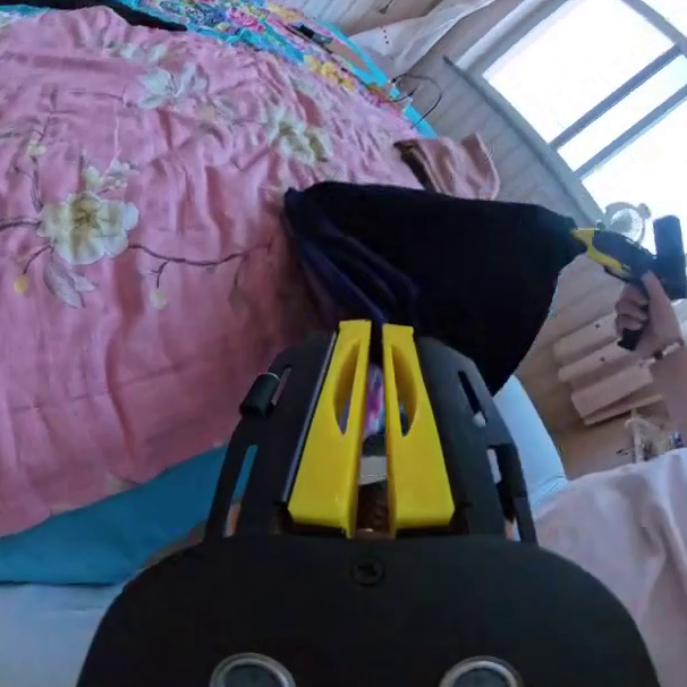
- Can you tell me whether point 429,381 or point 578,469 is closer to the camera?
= point 429,381
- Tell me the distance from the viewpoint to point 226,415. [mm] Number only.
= 273
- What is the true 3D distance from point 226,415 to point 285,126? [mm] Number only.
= 548
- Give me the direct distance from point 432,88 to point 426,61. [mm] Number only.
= 240
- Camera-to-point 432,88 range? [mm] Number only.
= 1742
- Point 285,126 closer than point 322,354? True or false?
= False
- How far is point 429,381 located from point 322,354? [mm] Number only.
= 35
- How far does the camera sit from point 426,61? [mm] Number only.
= 1679
